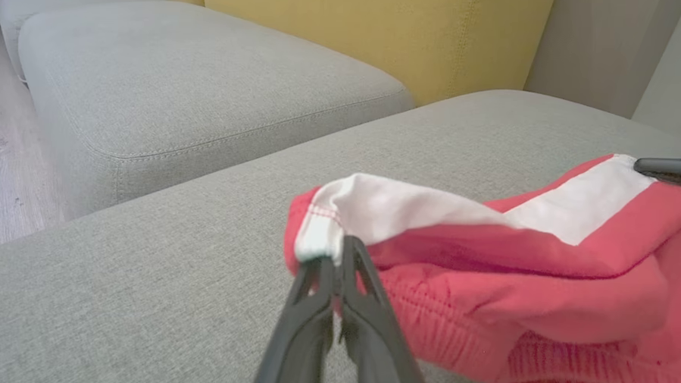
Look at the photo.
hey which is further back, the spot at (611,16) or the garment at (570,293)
spot at (611,16)
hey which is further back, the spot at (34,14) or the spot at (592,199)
spot at (34,14)
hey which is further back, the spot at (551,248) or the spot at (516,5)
spot at (516,5)
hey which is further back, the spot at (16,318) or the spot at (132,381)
spot at (16,318)
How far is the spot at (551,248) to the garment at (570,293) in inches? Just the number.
1.1
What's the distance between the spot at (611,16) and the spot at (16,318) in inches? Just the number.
39.2
